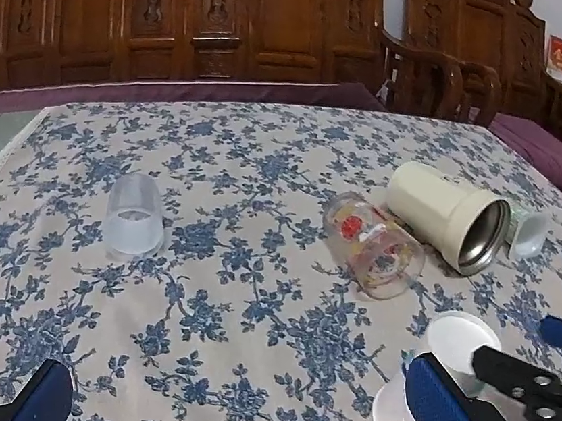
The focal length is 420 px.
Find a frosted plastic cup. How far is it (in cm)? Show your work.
Location: (135, 224)
Edge pixels: (104, 218), (163, 213)
Size in pixels = √((163 - 104)² + (218 - 213)²) = 59 px
True size ≈ 5.8 cm
Distance from the camera = focal length × true size / size in pixels = 420 × 5.8 / 59 = 41.3 cm
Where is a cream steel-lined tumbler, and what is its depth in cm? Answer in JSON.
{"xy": [451, 217], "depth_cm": 37.6}
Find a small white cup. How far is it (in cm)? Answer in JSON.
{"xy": [530, 234], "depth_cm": 42.5}
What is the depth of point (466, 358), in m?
0.209
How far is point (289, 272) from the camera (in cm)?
39.5
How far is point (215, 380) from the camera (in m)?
0.292
